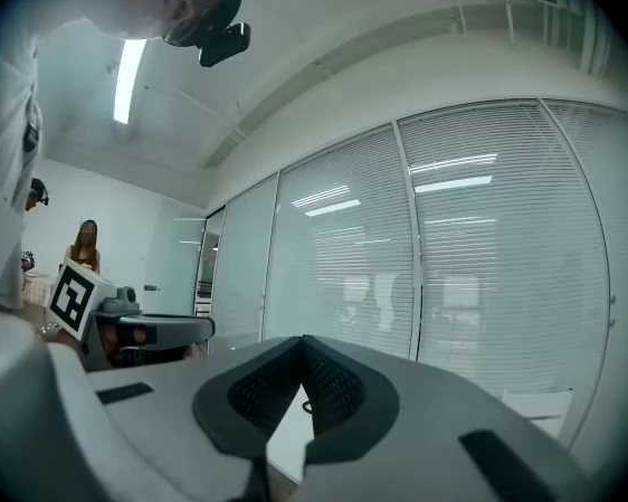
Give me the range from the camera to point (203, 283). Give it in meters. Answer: 2.58 m
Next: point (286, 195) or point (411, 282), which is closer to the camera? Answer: point (411, 282)
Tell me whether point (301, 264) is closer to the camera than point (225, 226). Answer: yes
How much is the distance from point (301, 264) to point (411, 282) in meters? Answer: 0.72 m
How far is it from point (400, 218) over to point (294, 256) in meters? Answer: 0.77 m
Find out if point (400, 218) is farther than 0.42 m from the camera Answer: yes
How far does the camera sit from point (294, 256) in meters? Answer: 1.26 m
